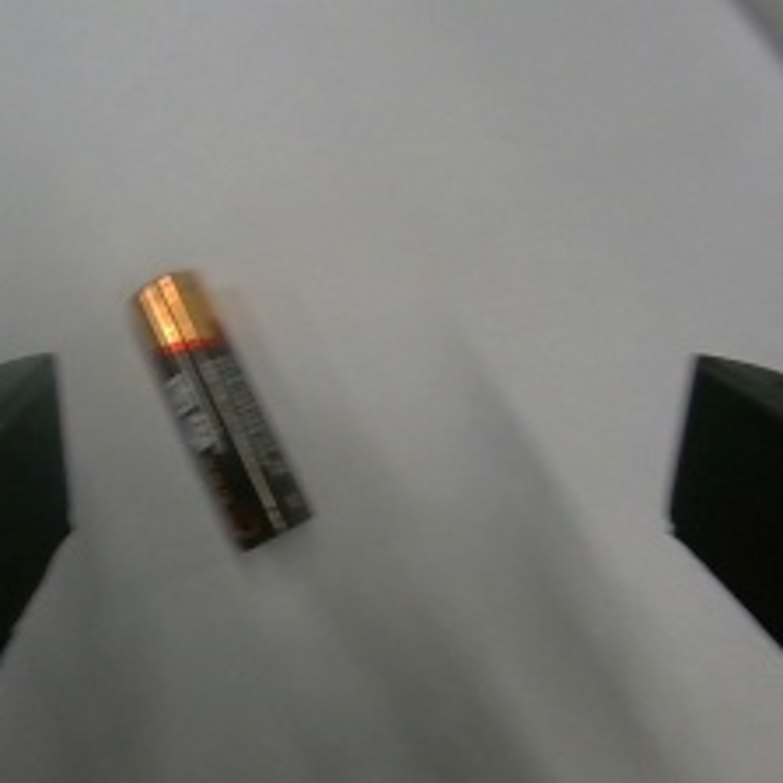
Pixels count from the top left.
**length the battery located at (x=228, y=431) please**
Approx. 1.9 inches

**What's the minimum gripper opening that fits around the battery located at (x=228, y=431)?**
Approx. 0.5 inches

